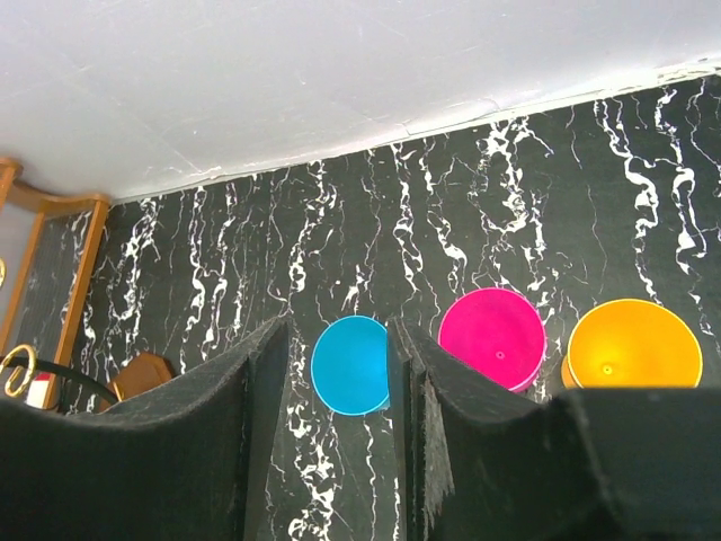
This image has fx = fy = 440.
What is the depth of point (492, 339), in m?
0.373
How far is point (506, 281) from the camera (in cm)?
52.0
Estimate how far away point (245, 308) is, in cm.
63.6
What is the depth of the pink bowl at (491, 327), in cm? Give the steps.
True size: about 8.0 cm
Edge pixels: (454, 303), (541, 361)
Apparent size = sqrt((541 - 454)^2 + (361 - 303)^2) = 105 px
Distance from the camera = focal length * true size / apparent size = 440 * 8.0 / 105 = 33.5 cm
